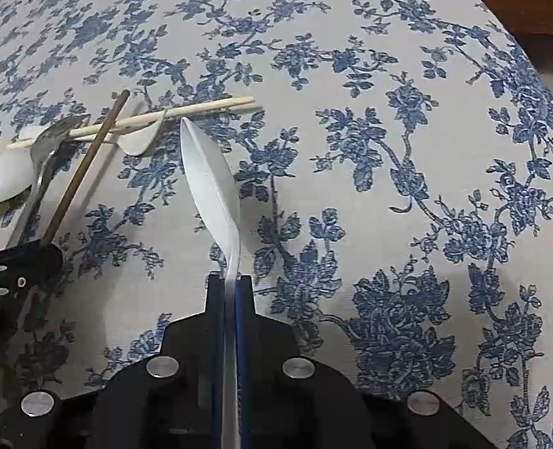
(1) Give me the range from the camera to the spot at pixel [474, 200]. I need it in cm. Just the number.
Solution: 18.9
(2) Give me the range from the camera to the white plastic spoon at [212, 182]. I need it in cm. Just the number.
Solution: 14.9
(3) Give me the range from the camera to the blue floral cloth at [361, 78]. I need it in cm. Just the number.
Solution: 24.1
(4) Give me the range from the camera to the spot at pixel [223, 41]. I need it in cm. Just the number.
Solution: 28.4
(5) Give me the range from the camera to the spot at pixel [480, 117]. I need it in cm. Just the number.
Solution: 21.3
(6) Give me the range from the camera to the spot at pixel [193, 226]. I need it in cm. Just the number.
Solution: 20.5
